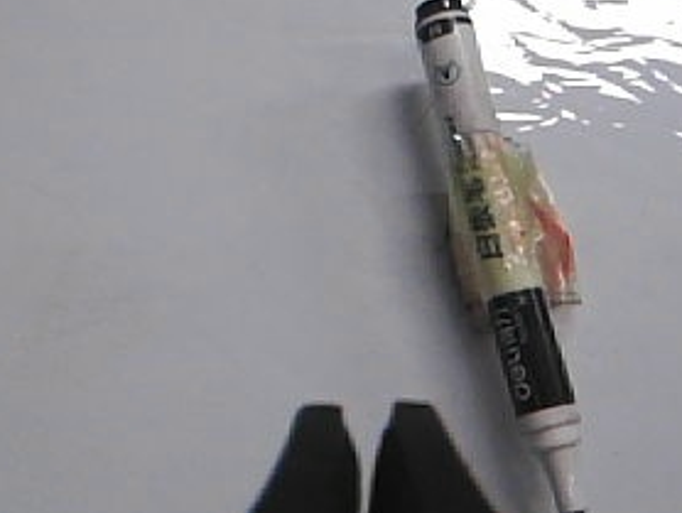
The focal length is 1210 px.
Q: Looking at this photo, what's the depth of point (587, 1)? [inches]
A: about 13.2 in
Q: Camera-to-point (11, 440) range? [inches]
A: about 11.8 in
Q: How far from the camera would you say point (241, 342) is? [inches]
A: about 12.1 in
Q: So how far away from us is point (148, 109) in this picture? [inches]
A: about 12.9 in
